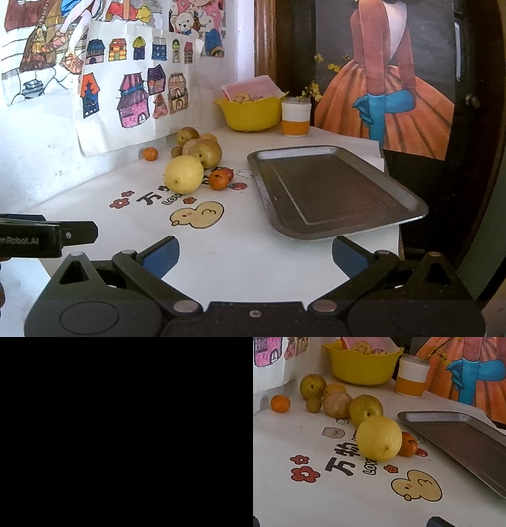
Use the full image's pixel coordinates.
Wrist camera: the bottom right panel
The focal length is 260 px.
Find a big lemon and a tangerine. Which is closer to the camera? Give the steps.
Big lemon: at (379, 439), depth ≈ 29.4 cm
Tangerine: at (409, 443), depth ≈ 33.3 cm
Compare the depths: 29.4 < 33.3
Closer to the camera: big lemon
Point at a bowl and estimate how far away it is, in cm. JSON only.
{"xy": [361, 365], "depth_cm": 60.3}
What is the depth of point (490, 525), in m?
0.234
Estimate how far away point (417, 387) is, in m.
0.639
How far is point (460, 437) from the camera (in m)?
0.442
